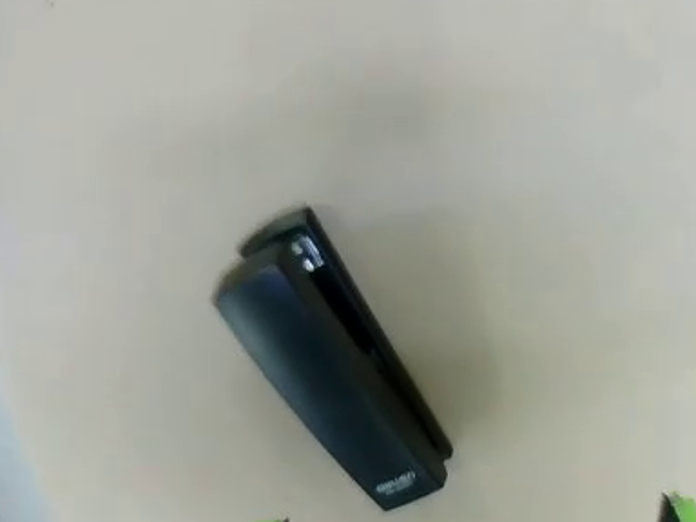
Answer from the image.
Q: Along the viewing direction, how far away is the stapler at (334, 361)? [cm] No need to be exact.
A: Approx. 22 cm
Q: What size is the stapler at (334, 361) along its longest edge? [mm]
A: Approx. 121 mm
